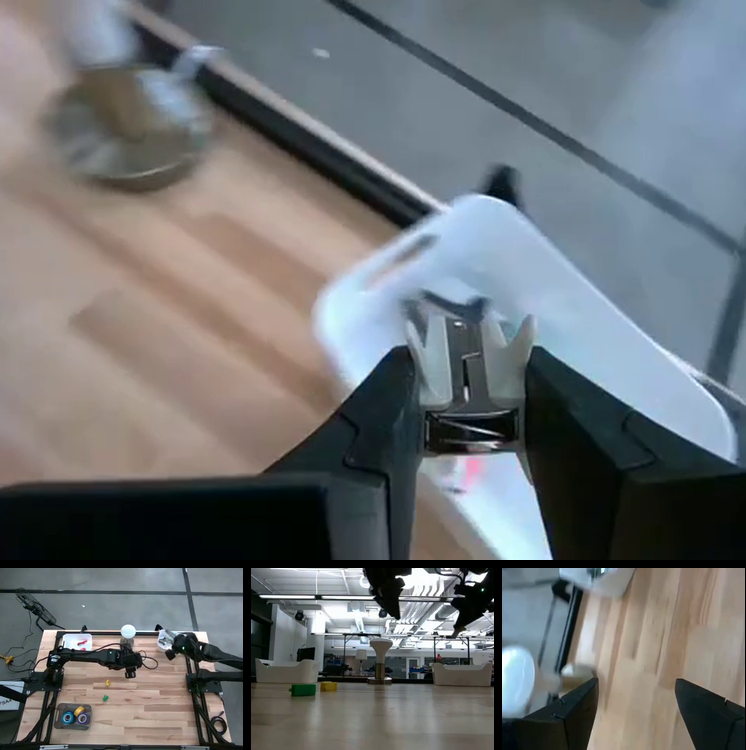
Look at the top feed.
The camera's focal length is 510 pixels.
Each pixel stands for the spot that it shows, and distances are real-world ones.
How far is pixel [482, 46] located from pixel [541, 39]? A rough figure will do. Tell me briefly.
Estimated: 31 cm.
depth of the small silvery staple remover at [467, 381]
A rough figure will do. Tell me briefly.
Depth: 10 cm.
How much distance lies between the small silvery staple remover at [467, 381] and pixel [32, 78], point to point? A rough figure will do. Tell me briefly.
43 cm or so.
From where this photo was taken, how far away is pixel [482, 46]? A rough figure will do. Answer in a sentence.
It's 193 cm away.
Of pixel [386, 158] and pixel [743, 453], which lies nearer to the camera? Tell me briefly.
Pixel [743, 453], I think.
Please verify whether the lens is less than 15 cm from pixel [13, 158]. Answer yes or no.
no
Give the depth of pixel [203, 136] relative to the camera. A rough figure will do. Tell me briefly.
About 36 cm from the camera.
